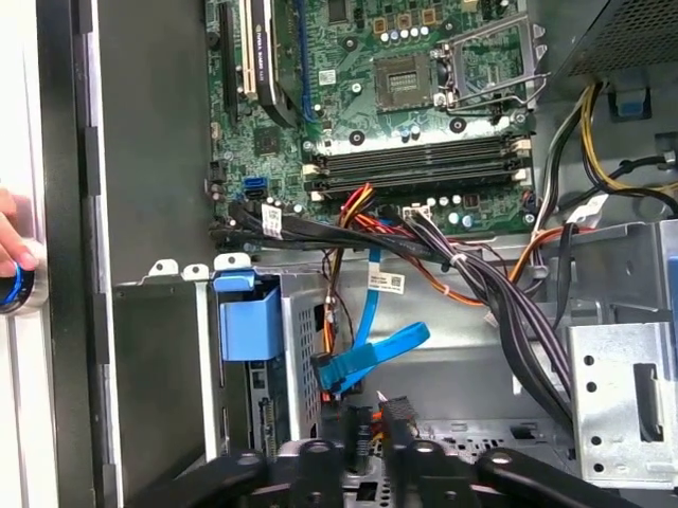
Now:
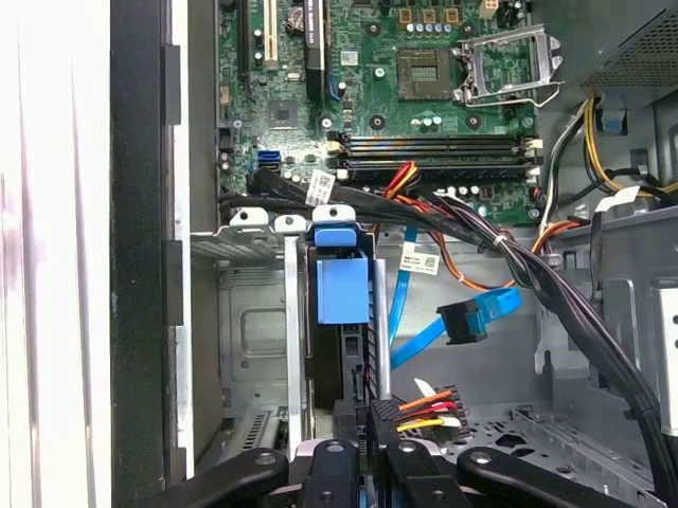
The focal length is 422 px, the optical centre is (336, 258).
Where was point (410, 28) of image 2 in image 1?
[385, 37]
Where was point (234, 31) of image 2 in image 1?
[221, 68]
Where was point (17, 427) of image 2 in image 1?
hidden
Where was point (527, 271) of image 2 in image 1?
[485, 291]
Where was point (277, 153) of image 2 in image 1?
[261, 180]
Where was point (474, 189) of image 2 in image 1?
[455, 199]
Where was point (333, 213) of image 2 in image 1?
[231, 260]
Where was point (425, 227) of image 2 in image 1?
[384, 248]
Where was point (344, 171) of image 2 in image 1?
[317, 194]
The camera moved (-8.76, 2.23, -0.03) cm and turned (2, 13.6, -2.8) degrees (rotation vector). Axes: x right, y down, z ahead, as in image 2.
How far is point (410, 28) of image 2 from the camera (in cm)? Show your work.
Match in image 1: (385, 37)
Lens distortion: small
Without the rotation = (385, 37) rotated by (-2, -13.6, 2.8) degrees = (295, 56)
Disparity in x = 295 - 410 = -115 px
Pixels from centre = 295 - 336 = -41 px
Depth = (focal length × move right - pixels from centre × move ahead) / disparity = (422 × (-8.76) - (-41) × (-0.03)) / (-115) = (-3696.72 - 1.23) / (-115) = -3697.95 / (-115) = 32.2 cm
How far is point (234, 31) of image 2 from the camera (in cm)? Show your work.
Match in image 1: (221, 68)
Lens distortion: small
Without the rotation = (221, 68) rotated by (-2, -13.6, 2.8) degrees = (117, 60)
Disparity in x = 117 - 234 = -117 px
Pixels from centre = 117 - 336 = -219 px
Depth = (focal length × move right - pixels from centre × move ahead) / disparity = (422 × (-8.76) - (-219) × (-0.03)) / (-117) = (-3696.72 - 6.57) / (-117) = -3703.29 / (-117) = 31.7 cm
